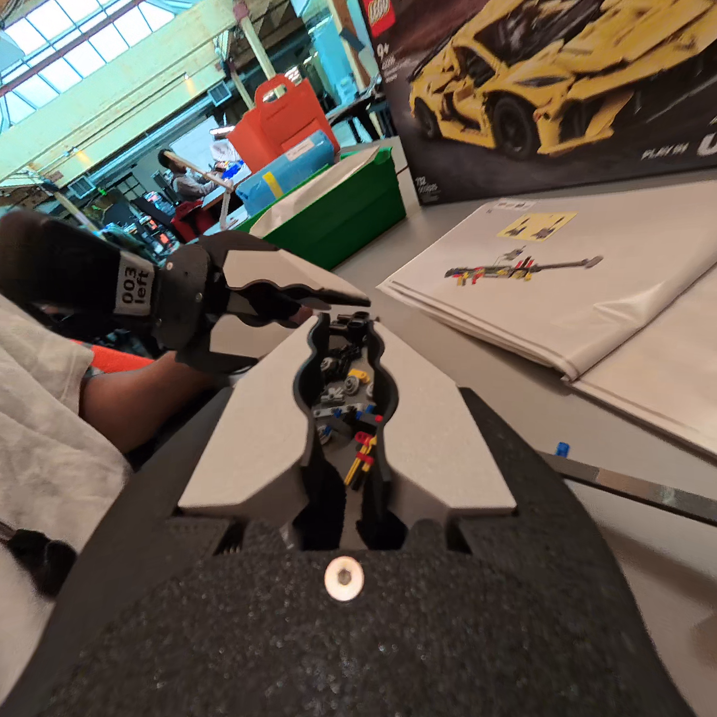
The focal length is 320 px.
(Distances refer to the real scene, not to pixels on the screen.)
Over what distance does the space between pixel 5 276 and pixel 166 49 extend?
7105mm

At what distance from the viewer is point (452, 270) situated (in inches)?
14.06

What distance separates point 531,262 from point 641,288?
0.095 m

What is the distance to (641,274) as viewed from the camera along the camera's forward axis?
8.99 inches

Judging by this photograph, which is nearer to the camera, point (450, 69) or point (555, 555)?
point (555, 555)

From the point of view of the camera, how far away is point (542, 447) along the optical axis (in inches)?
7.54

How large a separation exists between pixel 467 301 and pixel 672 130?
22.5 cm

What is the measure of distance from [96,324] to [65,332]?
502 mm

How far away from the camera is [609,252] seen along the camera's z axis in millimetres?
258

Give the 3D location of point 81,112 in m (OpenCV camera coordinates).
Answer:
(-4.099, -3.638, 4.586)

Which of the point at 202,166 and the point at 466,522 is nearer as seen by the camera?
the point at 466,522

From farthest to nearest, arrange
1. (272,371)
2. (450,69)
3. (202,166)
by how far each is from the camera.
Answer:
1. (202,166)
2. (450,69)
3. (272,371)

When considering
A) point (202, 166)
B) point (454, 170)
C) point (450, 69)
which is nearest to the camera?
point (450, 69)

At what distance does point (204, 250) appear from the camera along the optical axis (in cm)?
20.7

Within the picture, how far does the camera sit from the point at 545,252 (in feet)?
0.987

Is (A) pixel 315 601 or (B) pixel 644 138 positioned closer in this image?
(A) pixel 315 601

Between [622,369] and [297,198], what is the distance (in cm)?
42.7

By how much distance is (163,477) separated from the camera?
68 mm

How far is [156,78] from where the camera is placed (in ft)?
15.917

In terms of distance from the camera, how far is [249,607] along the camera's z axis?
4.6 cm

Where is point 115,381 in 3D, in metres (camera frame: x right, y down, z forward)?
(-0.299, 0.028, 0.384)

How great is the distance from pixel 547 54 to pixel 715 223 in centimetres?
21.8

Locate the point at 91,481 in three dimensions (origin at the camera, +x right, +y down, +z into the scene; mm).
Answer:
(-222, 101, 259)
